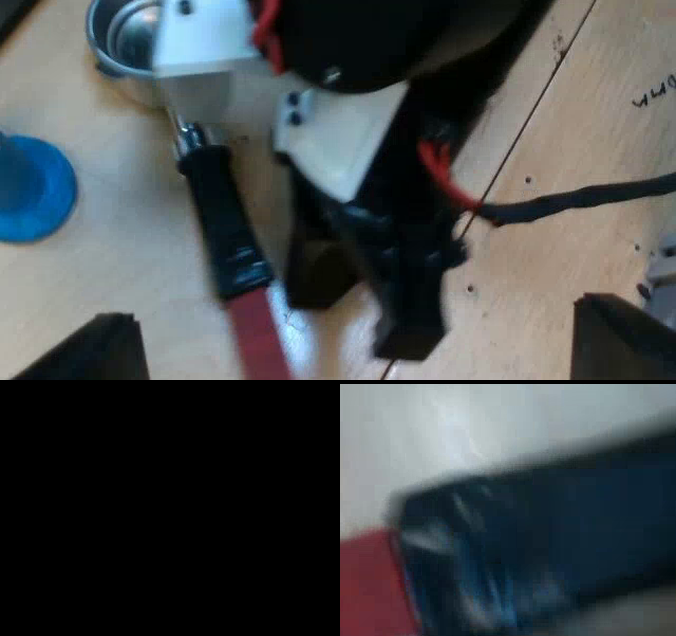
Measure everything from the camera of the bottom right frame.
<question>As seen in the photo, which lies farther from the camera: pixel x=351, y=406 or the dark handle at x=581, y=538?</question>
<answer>pixel x=351, y=406</answer>
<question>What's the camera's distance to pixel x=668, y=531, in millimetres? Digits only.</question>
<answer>93</answer>
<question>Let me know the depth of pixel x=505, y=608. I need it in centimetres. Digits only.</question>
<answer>9.8</answer>
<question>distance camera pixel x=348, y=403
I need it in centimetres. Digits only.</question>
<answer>13.3</answer>
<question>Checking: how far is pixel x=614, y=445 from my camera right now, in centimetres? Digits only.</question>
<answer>10.7</answer>
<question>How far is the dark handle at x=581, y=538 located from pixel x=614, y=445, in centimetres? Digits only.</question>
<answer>2.0</answer>
